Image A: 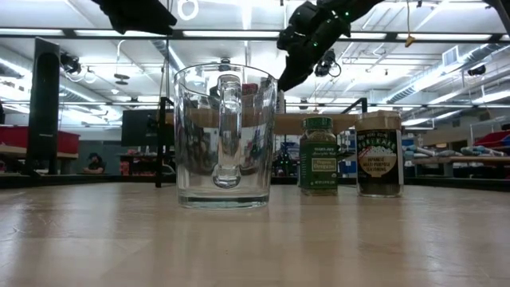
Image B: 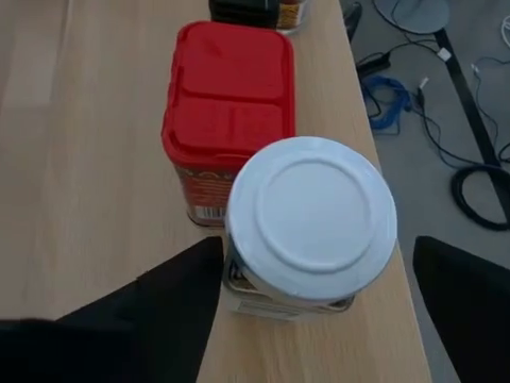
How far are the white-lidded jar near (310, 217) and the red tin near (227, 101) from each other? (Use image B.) approx. 6.3 cm
